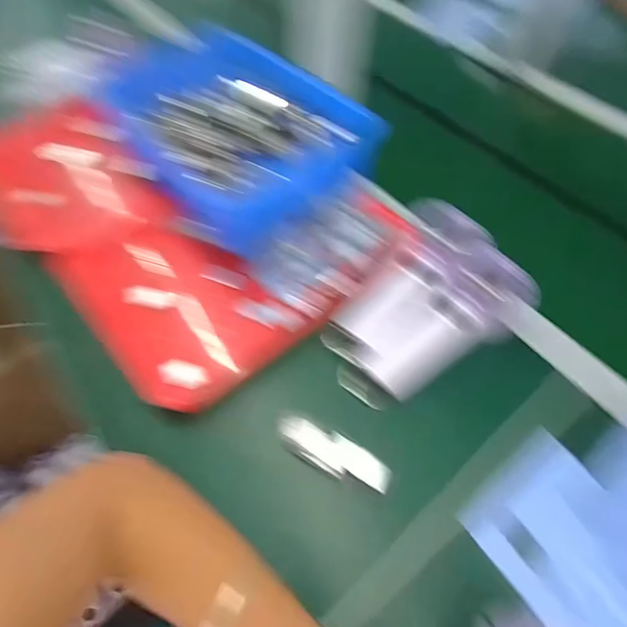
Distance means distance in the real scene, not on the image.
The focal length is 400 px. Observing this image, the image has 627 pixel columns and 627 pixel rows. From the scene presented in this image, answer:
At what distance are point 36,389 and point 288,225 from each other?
601 millimetres

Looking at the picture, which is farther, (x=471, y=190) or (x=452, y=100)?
(x=452, y=100)

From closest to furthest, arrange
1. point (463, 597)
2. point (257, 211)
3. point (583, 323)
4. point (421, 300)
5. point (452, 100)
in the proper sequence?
point (463, 597)
point (421, 300)
point (257, 211)
point (583, 323)
point (452, 100)

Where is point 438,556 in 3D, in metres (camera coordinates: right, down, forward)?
(0.100, 0.194, 0.321)

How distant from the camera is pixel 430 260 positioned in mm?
413

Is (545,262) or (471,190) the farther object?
(471,190)

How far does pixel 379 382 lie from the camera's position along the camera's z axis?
38.2 cm

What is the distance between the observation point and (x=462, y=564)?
315 mm

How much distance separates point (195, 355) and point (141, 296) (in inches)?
3.88

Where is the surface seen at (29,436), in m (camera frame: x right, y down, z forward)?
(-0.532, 0.231, 0.750)

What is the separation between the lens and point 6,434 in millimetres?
717

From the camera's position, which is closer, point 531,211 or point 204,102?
point 204,102

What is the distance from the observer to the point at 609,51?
3.069 feet

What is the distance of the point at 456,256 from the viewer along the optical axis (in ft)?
1.332

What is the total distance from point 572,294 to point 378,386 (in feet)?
1.532

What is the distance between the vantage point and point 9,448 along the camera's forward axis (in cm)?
72.7

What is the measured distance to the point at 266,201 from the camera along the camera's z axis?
18.69 inches

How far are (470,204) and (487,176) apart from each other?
0.058 metres

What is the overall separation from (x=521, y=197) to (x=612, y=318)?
0.248 meters

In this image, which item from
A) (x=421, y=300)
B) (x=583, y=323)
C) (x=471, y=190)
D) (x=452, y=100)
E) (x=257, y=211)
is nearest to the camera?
(x=421, y=300)

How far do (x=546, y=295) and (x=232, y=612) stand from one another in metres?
0.672

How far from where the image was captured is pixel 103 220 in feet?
1.772

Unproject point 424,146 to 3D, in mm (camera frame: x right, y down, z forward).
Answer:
(216, -324, 780)
